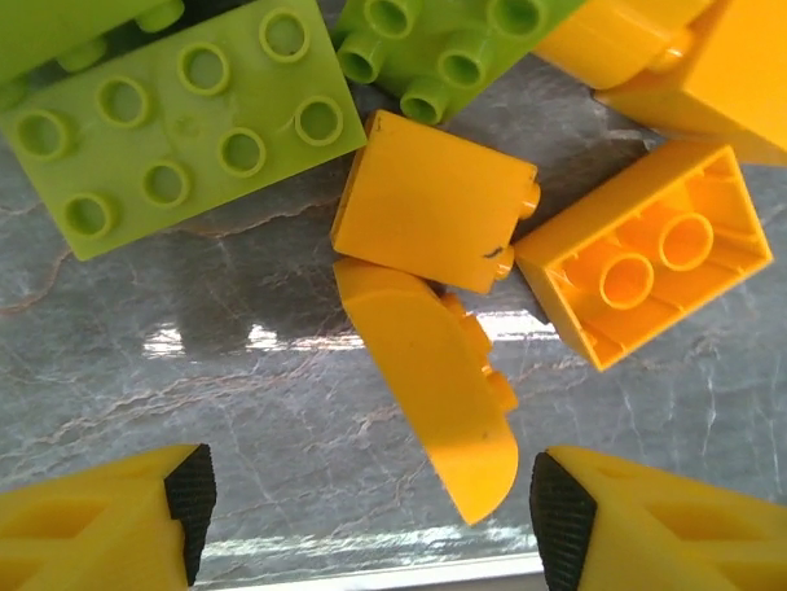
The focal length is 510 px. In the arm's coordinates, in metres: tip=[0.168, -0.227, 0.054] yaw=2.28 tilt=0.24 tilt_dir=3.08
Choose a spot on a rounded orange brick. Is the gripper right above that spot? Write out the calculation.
Rounded orange brick: pixel (431, 384)
Where the gripper would land: (345, 364)
Error right in the image ≈ 0.014 m
Error up in the image ≈ 0.009 m, after correcting for the viewing angle (in raw pixels, the point is below the landing spot)
Image right, in the arm's axes = (cos(yaw), sin(yaw)) = (cos(2.28), sin(2.28)) = (-0.651, 0.759)
Image up, in the arm's axes = (-sin(yaw), cos(yaw)) = (-0.759, -0.651)
Move = error right · image right + error up · image up = 0.014 · (-0.651, 0.759) + 0.009 · (-0.759, -0.651) = (-0.016, 0.005) m
Target = tip + move = (0.168, -0.227) + (-0.016, 0.005) = (0.152, -0.222) m
Length of the move = √((-0.016)² + 0.005²) = 0.017 m
Lined up (within 0.02 m)? 0.017 < 0.02, so yes
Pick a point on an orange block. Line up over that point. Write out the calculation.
Orange block: pixel (439, 202)
Where the gripper would land: (345, 364)
Error right in the image ≈ 0.020 m
Error up in the image ≈ 0.045 m
Image right, in the arm's axes = (cos(yaw), sin(yaw)) = (cos(2.28), sin(2.28)) = (-0.651, 0.759)
Image up, in the arm's axes = (-sin(yaw), cos(yaw)) = (-0.759, -0.651)
Move = error right · image right + error up · image up = 0.020 · (-0.651, 0.759) + 0.045 · (-0.759, -0.651) = (-0.047, -0.014) m
Target = tip + move = (0.168, -0.227) + (-0.047, -0.014) = (0.121, -0.241) m
Length of the move = √((-0.047)² + (-0.014)²) = 0.049 m
Lined up already (within 0.02 m)? 0.049 ≥ 0.02, so no
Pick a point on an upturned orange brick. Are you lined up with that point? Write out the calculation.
Upturned orange brick: pixel (645, 267)
Where the gripper would land: (345, 364)
Error right in the image ≈ 0.066 m
Error up in the image ≈ 0.029 m
Image right, in the arm's axes = (cos(yaw), sin(yaw)) = (cos(2.28), sin(2.28)) = (-0.651, 0.759)
Image up, in the arm's axes = (-sin(yaw), cos(yaw)) = (-0.759, -0.651)
Move = error right · image right + error up · image up = 0.066 · (-0.651, 0.759) + 0.029 · (-0.759, -0.651) = (-0.065, 0.031) m
Target = tip + move = (0.168, -0.227) + (-0.065, 0.031) = (0.103, -0.196) m
Length of the move = √((-0.065)² + 0.031²) = 0.072 m
Lined up (within 0.02 m)? 0.072 ≥ 0.02, so no
